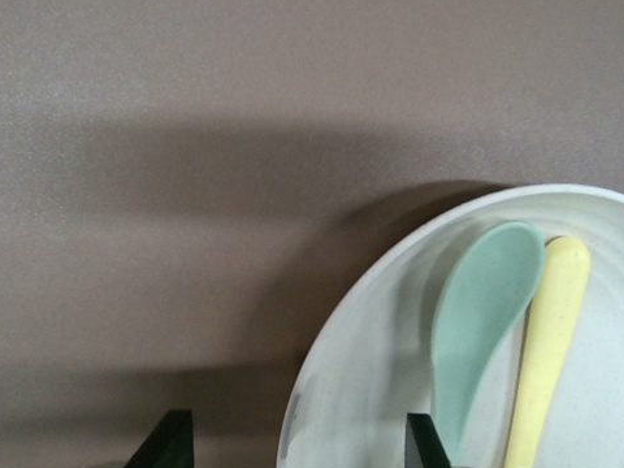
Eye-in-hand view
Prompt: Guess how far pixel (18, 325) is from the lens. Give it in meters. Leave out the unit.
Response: 0.163

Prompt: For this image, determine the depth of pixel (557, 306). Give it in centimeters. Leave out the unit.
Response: 19.6

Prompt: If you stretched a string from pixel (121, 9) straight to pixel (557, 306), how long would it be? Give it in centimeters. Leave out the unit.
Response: 18.7

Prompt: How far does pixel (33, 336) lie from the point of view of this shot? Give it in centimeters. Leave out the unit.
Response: 16.4

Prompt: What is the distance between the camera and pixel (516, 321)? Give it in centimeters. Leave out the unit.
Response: 18.7

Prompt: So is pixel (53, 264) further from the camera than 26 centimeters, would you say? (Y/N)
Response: N.

